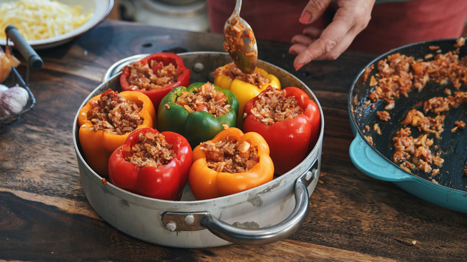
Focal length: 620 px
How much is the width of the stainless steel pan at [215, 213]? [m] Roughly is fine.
0.24 m
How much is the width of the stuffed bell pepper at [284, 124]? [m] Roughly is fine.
0.09 m
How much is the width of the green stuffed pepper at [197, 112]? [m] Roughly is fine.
0.10 m
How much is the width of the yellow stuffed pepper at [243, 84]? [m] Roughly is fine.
0.08 m
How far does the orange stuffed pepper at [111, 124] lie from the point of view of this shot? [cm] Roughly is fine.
73 cm
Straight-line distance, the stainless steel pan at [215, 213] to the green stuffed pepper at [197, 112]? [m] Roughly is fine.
0.14 m
